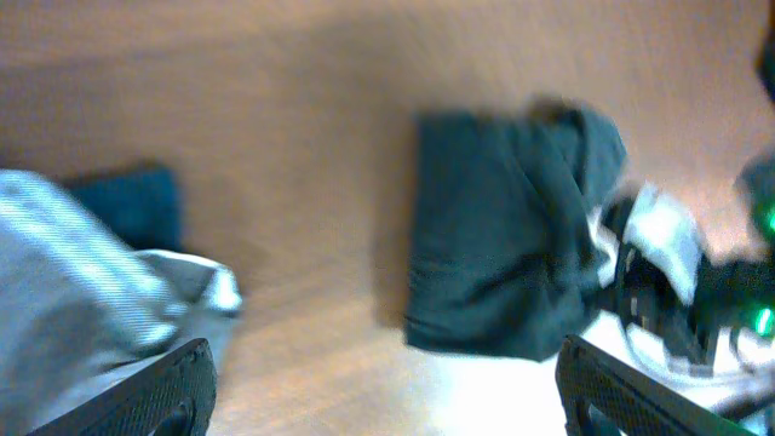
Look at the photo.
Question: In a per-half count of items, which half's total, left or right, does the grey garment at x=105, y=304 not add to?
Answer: right

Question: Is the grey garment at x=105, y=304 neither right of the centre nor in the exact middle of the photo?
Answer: yes

